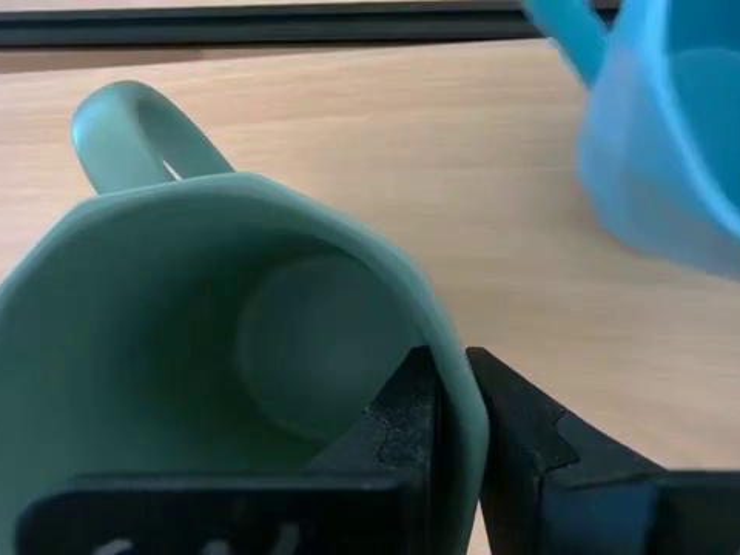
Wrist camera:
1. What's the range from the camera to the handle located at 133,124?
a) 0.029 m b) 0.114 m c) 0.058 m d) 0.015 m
b)
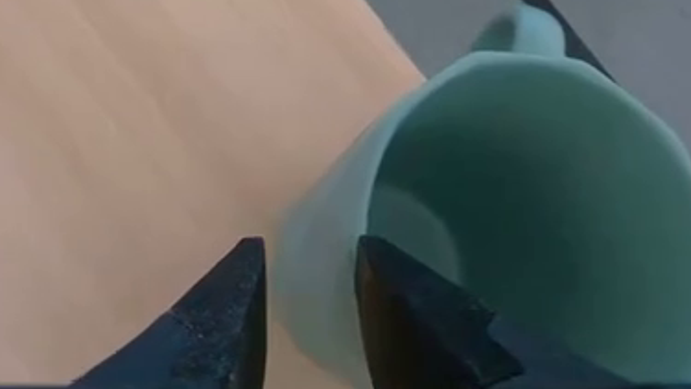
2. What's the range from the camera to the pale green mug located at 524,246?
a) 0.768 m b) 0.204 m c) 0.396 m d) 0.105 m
b)
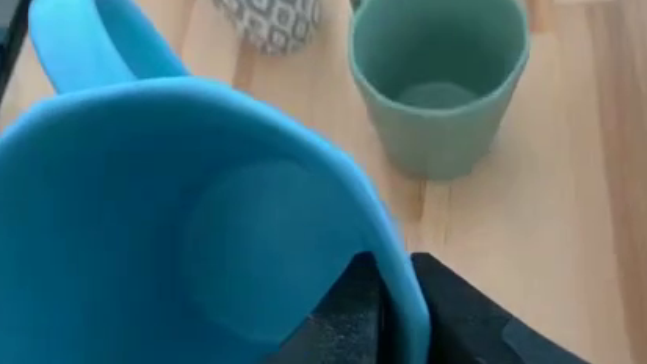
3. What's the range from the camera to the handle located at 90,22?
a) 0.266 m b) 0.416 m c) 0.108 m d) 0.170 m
c)
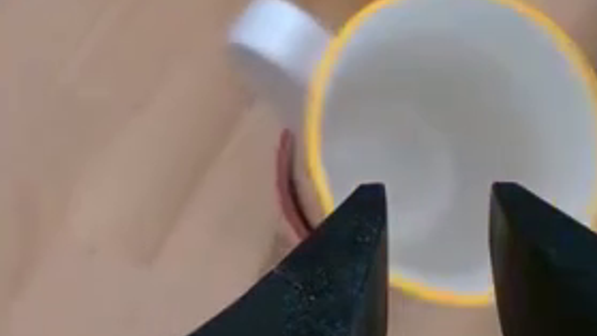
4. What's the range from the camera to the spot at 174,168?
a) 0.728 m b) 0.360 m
b)
